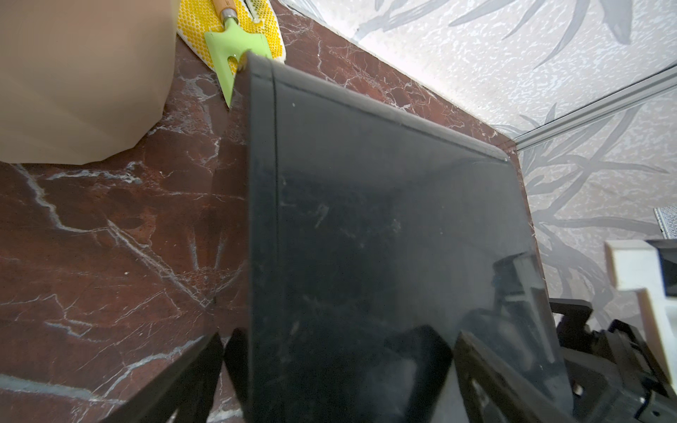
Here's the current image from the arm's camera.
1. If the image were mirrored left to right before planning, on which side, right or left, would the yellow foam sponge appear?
Right
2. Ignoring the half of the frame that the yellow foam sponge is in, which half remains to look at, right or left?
Right
